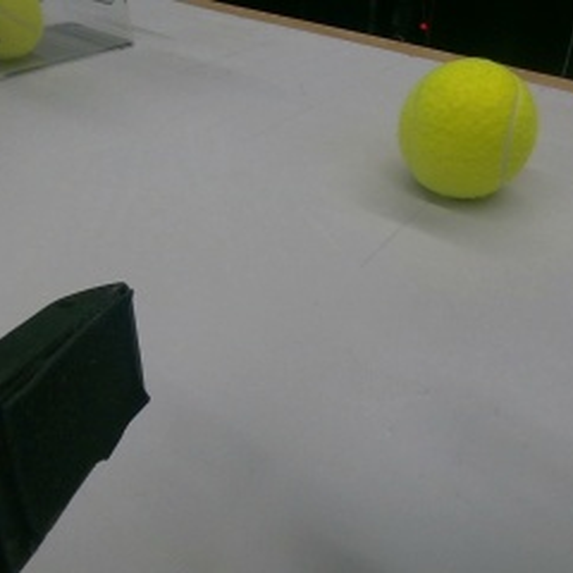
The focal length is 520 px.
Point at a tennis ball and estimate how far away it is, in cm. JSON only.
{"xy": [469, 113], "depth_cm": 22.4}
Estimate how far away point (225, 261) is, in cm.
22.0
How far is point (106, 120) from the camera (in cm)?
32.0
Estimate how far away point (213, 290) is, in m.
0.206
